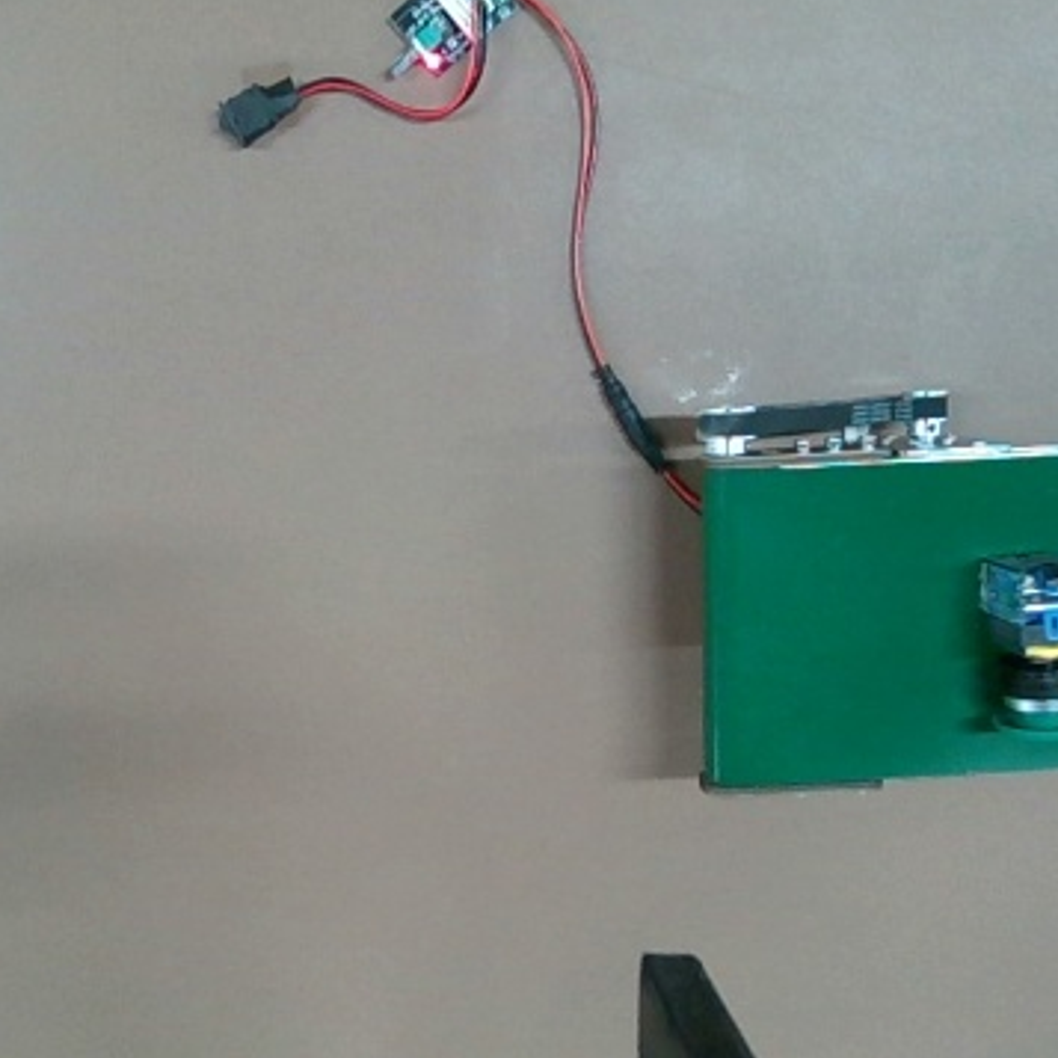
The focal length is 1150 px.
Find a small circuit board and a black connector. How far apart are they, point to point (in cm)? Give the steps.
Small circuit board: at (434, 22), depth ≈ 52.9 cm
Black connector: at (247, 117), depth ≈ 53.5 cm
Offset across the image ≈ 9.7 cm
Depth offset = 53.5 - 52.9 = 0.6 cm
Straight-line distance = sqrt(offset across the image^2 + depth offset^2) = sqrt(9.7^2 + 0.6^2) = 9.7 cm
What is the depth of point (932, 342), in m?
0.56
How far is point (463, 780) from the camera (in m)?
0.61
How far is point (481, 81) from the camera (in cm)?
54.0
